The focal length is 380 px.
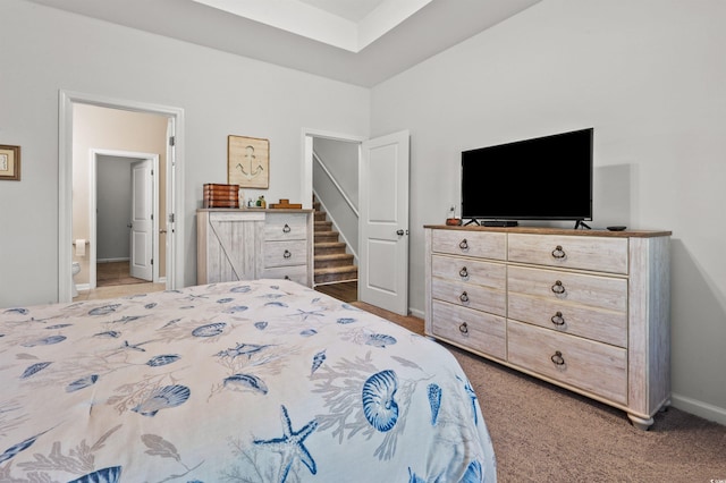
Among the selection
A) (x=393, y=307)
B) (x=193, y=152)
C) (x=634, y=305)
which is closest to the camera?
(x=634, y=305)

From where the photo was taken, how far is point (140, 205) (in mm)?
5988

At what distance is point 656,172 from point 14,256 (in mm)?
4456

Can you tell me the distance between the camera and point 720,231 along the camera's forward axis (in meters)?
2.02

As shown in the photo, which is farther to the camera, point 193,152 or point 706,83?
point 193,152

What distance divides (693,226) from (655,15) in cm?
127

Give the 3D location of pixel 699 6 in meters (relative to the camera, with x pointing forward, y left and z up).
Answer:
(2.07, -1.85, 1.30)

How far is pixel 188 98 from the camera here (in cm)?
348

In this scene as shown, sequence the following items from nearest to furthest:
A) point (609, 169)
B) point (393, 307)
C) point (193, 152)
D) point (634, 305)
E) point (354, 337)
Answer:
point (354, 337)
point (634, 305)
point (609, 169)
point (193, 152)
point (393, 307)

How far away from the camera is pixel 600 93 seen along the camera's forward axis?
8.14ft

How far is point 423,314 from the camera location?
3957mm

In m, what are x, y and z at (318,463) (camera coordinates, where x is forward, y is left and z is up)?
(0.78, 0.09, -0.46)

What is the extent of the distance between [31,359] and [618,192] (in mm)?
2961

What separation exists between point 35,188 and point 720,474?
177 inches

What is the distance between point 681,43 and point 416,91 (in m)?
2.25

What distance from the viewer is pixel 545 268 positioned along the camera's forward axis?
7.75ft

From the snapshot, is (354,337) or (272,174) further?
(272,174)

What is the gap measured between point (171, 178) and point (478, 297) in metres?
2.90

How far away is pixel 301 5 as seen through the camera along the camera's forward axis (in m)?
3.28

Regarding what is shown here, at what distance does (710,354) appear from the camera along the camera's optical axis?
2072mm

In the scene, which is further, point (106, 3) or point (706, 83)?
point (106, 3)

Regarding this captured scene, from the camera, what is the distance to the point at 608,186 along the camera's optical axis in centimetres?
245

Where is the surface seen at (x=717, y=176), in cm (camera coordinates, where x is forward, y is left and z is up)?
(203, -191, 35)
